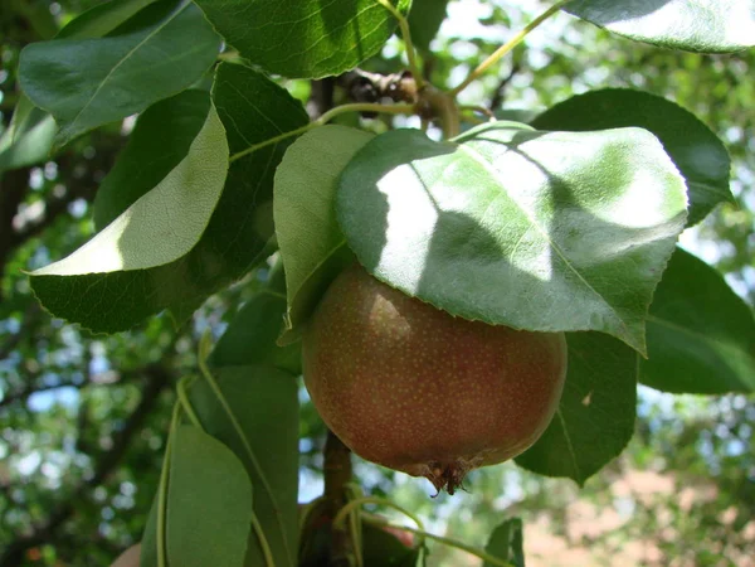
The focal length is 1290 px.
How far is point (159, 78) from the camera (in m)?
0.314
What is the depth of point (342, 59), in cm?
31.3
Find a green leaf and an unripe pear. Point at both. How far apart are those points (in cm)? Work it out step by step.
Green leaf: pixel (519, 224), depth ≈ 25.2 cm
Unripe pear: pixel (427, 381), depth ≈ 26.0 cm
Gap in the image plane ≈ 3.6 cm
Depth gap = 26.0 − 25.2 = 0.8 cm
Total distance = √(gap in the image plane² + depth gap²) = √(3.6² + 0.8²) = 3.7 cm
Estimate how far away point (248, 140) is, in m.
0.304
